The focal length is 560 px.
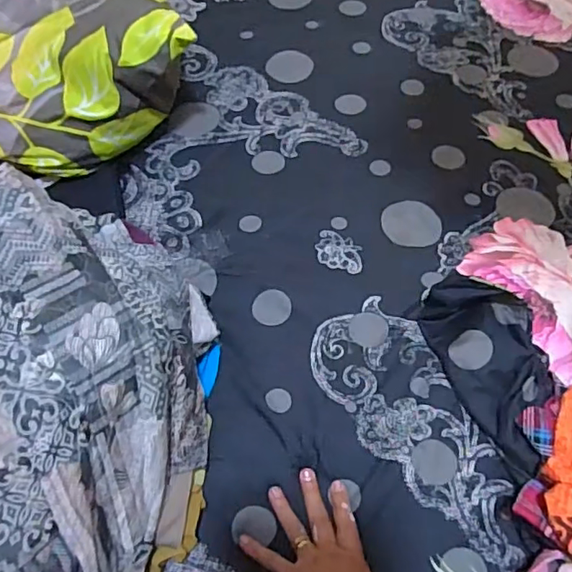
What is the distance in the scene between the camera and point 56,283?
1.432 ft

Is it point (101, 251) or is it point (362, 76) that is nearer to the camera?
point (101, 251)

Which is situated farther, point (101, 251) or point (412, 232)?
point (412, 232)

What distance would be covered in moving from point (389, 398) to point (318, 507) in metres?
0.14

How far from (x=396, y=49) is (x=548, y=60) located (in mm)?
242

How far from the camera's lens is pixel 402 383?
0.62 m

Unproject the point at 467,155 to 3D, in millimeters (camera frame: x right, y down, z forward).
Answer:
(255, -183, 794)

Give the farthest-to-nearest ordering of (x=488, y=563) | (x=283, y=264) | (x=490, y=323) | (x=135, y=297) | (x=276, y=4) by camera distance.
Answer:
1. (x=276, y=4)
2. (x=283, y=264)
3. (x=490, y=323)
4. (x=488, y=563)
5. (x=135, y=297)

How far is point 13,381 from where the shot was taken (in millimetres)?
385

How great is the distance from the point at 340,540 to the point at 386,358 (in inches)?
7.78

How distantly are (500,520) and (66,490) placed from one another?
0.41 m

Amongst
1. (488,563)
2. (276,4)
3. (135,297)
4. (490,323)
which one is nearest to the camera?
(135,297)

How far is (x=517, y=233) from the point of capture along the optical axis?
72.4 cm

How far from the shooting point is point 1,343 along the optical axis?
15.54 inches

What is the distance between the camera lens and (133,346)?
1.463ft

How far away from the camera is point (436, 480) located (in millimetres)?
577

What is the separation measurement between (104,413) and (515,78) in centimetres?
79.9

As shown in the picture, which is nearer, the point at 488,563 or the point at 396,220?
the point at 488,563

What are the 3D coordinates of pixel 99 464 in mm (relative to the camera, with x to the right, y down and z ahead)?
(-142, 135, 415)

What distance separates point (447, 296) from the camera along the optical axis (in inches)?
24.06

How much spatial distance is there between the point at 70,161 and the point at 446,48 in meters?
0.62

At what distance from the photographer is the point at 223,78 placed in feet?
2.85

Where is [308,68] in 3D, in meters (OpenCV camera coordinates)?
(0.035, -0.347, 0.885)
